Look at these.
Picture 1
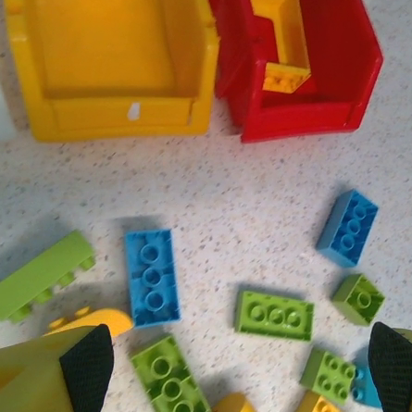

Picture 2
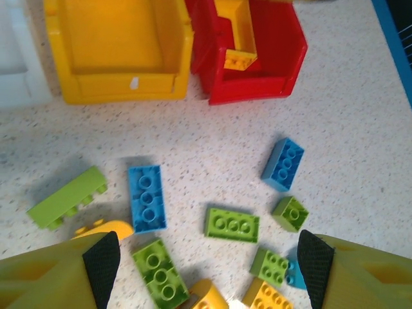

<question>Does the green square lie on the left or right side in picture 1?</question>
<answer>right</answer>
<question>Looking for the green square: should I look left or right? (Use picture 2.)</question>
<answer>right</answer>
